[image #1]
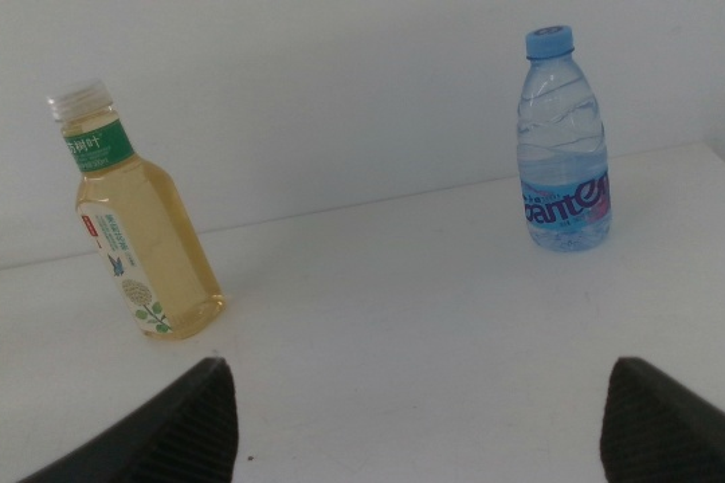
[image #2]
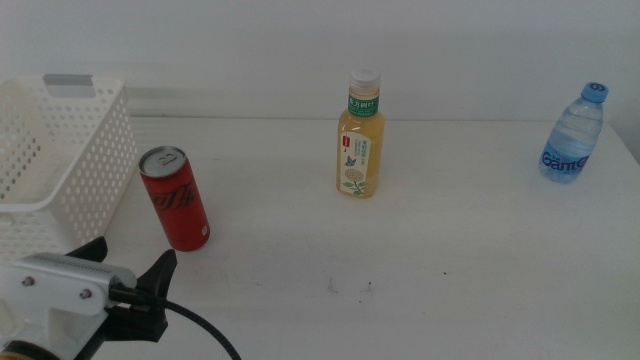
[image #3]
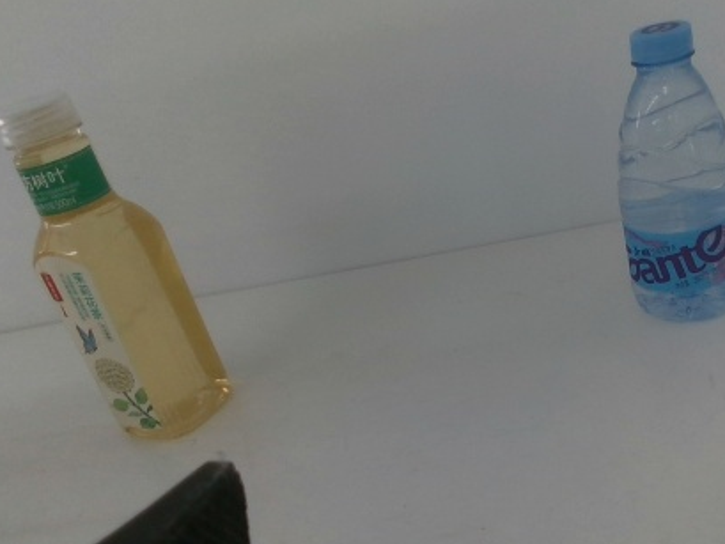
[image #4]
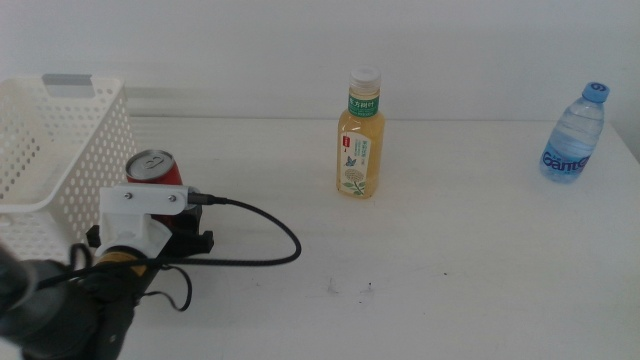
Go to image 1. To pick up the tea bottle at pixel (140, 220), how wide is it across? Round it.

7 centimetres

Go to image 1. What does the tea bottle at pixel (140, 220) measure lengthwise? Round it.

20 centimetres

